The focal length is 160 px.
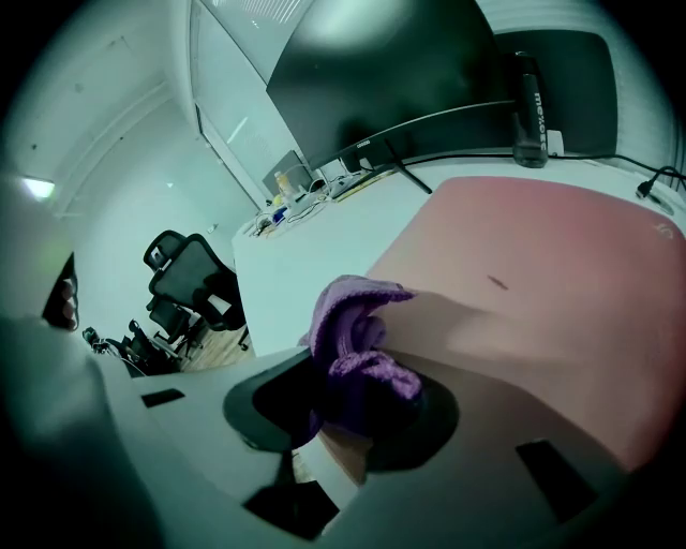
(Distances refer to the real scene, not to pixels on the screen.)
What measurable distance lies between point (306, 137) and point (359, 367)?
0.633 m

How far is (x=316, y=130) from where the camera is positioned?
0.388 metres

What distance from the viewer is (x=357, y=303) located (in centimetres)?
9.6

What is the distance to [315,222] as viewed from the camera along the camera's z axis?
41.9cm

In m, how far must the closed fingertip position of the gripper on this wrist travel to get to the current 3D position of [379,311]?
0.059

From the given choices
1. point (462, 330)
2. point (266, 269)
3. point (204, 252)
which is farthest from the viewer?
point (204, 252)

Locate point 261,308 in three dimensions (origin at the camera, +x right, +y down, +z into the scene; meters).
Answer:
(-0.140, 0.063, 0.260)

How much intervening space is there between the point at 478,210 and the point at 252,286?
1.437ft

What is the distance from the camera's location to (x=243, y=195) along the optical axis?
2373mm

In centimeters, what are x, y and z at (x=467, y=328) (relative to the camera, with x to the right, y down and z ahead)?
(9.0, 4.1, 9.5)

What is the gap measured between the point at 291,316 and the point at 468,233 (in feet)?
0.780

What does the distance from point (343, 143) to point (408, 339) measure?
1.537ft

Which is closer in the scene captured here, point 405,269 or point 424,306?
point 424,306

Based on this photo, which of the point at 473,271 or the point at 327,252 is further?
the point at 327,252

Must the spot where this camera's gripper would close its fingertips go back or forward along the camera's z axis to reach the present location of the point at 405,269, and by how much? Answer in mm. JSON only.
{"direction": "forward", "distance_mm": 56}

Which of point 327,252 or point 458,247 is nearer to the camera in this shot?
point 458,247

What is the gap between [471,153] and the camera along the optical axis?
0.281 m

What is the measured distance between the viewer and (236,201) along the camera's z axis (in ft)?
7.670

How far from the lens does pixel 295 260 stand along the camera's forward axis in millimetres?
319

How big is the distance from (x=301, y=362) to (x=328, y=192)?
0.557 m

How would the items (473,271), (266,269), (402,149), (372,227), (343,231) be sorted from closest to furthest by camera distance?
(473,271), (372,227), (343,231), (266,269), (402,149)

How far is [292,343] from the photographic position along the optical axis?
0.171 metres

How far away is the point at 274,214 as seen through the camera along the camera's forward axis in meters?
0.675

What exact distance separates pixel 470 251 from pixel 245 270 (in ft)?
1.754

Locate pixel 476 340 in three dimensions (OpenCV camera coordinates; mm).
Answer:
(92, 47, 87)

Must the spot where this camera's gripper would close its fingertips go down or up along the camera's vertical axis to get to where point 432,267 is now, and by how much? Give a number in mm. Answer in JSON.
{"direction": "up", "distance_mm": 57}

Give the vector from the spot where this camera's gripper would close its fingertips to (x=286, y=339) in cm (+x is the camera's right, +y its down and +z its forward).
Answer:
(-5.9, 2.8, 7.3)
